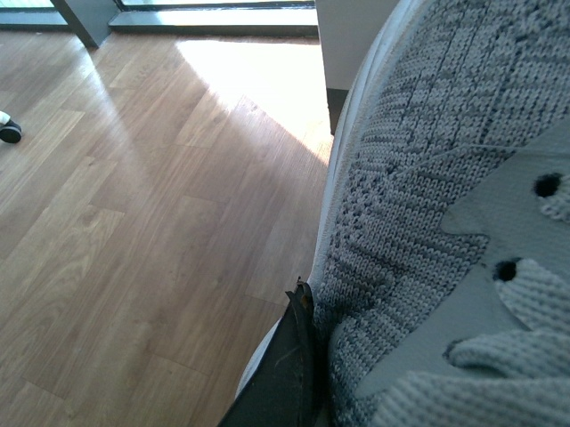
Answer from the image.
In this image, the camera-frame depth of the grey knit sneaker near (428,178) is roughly 3 in.
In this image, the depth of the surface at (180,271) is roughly 26 in.
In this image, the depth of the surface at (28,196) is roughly 35 in.
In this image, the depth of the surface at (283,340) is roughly 3 in.
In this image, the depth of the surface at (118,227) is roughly 30 in.
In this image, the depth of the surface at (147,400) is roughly 22 in.
